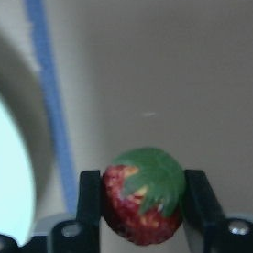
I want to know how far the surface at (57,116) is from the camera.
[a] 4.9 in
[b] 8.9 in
b
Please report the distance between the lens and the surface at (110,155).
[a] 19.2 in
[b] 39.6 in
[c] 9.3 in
c
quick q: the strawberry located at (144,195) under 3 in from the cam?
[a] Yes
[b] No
b
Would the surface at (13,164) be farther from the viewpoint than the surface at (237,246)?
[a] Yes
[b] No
a
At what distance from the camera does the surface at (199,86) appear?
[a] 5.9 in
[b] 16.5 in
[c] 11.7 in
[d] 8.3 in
d
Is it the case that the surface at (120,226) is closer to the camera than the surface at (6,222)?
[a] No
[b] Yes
b
